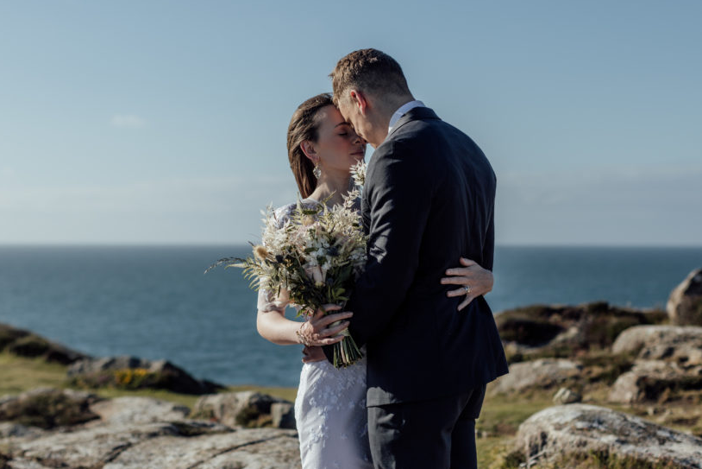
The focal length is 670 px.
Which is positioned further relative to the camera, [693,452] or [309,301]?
[693,452]

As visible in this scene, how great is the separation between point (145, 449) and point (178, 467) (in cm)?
83

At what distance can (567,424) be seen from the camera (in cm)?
624

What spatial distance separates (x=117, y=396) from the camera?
1794 cm

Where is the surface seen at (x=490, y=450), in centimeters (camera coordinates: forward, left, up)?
(730, -151, -234)

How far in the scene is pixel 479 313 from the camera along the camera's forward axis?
3404 millimetres

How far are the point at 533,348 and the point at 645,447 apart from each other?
1582cm

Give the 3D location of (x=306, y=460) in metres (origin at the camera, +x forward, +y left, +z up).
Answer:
(3.80, 0.25, -1.26)

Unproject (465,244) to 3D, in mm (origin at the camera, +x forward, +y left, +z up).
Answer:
(3366, -577, -47)

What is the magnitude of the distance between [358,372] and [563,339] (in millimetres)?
19048

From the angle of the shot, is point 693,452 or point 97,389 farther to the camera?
point 97,389

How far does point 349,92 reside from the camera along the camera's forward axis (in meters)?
3.40

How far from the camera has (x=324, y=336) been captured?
328cm

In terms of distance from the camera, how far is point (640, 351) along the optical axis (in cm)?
1443

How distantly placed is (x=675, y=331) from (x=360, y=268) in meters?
13.3

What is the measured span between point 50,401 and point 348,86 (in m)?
13.3

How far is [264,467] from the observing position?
20.6 feet

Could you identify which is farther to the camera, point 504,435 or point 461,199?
point 504,435

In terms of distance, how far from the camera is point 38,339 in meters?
26.4

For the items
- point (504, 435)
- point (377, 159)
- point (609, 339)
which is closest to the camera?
point (377, 159)

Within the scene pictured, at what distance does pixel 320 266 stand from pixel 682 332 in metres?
13.2

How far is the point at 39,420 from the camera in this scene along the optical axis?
42.7 ft

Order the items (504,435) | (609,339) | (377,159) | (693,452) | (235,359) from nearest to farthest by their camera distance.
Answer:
(377,159)
(693,452)
(504,435)
(609,339)
(235,359)
